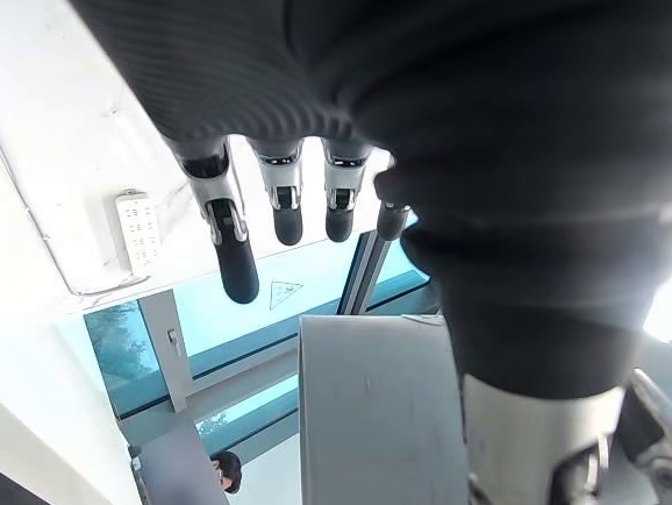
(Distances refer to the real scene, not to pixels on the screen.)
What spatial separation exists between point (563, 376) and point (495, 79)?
0.048 m

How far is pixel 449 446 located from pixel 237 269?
110 mm

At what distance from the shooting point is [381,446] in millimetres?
130

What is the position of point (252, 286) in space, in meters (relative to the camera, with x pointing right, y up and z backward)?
(-0.037, -0.015, -0.159)

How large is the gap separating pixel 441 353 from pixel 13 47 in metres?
0.712

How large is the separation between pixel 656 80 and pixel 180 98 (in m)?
0.083

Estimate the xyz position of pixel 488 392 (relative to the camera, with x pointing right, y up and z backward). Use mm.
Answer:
(29, -27, -65)

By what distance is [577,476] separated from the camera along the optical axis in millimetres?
63

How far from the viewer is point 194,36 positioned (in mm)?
64

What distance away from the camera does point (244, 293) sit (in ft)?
0.523

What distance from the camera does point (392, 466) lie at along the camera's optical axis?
0.415 feet

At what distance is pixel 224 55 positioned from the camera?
68 mm

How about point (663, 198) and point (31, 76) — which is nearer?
point (663, 198)

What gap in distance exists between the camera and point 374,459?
0.127 m

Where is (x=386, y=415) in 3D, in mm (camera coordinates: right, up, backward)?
(20, -65, -137)

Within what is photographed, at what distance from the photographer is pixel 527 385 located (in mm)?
60

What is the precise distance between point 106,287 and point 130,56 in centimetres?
94.9

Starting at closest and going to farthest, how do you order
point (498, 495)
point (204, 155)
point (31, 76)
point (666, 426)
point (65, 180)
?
point (498, 495), point (204, 155), point (666, 426), point (31, 76), point (65, 180)

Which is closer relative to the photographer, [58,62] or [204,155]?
[204,155]

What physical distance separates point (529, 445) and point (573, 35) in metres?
0.066

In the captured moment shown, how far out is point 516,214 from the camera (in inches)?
1.97

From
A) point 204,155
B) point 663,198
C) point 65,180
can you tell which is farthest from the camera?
point 65,180
